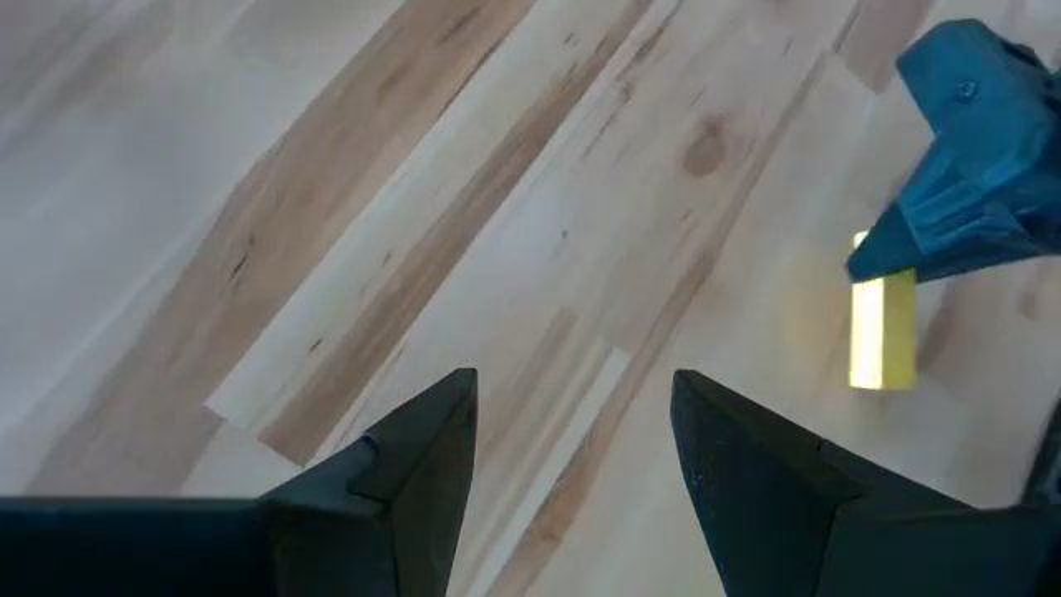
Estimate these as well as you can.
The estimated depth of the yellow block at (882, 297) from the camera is 23.7 cm.
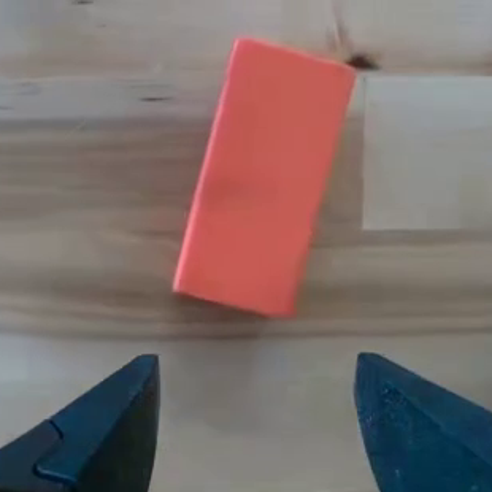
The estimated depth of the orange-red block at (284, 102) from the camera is 12.0 cm.
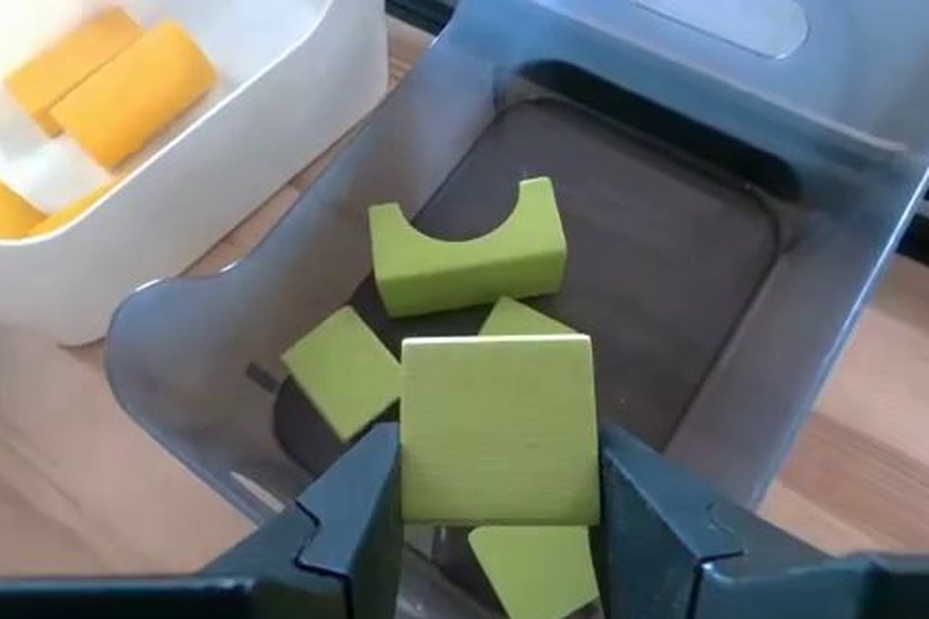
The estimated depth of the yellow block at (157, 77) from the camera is 24.6 cm.
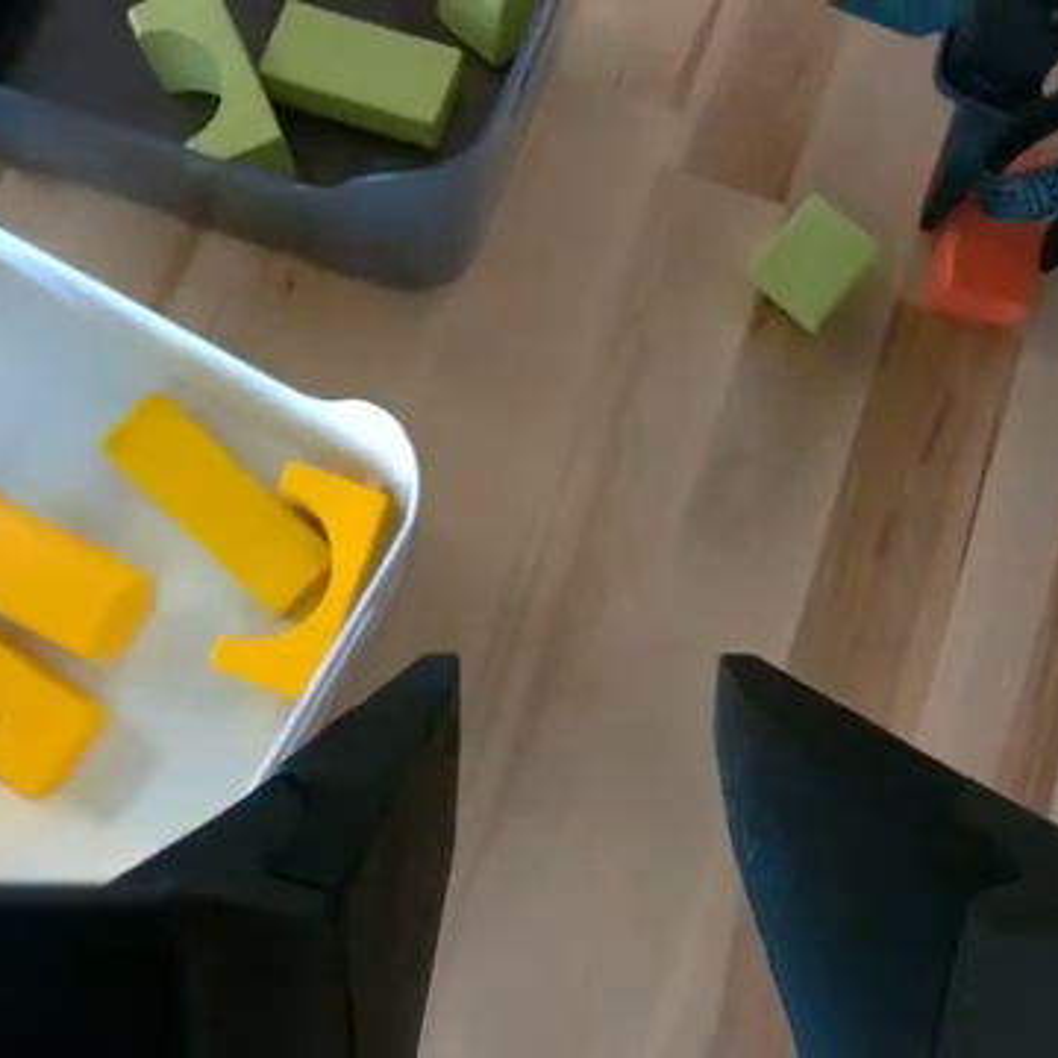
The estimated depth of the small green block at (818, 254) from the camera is 30.0 cm.
